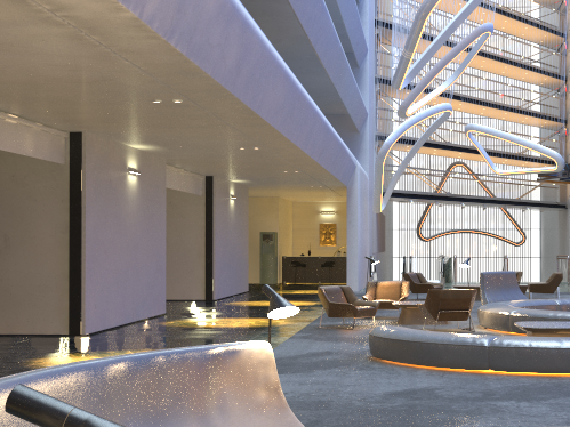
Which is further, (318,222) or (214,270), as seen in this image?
(318,222)

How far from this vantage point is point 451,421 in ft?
28.1

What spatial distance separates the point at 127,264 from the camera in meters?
19.8

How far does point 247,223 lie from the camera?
109 feet

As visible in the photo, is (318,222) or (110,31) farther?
(318,222)

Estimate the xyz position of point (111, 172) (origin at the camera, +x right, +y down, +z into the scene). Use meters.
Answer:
(-3.14, -0.73, 18.82)

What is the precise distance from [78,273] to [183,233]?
10.9 metres

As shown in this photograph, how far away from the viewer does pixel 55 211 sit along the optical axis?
688 inches

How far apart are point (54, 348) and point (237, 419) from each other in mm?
10441

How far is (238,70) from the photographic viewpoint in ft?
42.0

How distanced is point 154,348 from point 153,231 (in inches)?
270

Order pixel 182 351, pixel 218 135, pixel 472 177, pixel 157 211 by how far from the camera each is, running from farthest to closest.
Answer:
pixel 472 177 → pixel 157 211 → pixel 218 135 → pixel 182 351

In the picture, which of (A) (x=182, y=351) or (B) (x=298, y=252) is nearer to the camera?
(A) (x=182, y=351)

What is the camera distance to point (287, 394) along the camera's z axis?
33.7 ft

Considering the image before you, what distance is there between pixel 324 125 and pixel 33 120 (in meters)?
7.72

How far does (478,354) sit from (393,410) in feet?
9.32

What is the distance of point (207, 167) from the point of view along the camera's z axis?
83.0ft

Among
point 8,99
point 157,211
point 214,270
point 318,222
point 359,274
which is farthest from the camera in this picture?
point 318,222

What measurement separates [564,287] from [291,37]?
1622 cm

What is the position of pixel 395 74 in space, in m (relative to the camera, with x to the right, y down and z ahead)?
(3.15, -3.94, 28.68)

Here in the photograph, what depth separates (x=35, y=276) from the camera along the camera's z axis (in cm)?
1748

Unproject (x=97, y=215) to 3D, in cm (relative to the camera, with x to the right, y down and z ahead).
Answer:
(-325, 4, 1802)

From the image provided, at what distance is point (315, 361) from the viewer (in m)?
13.2
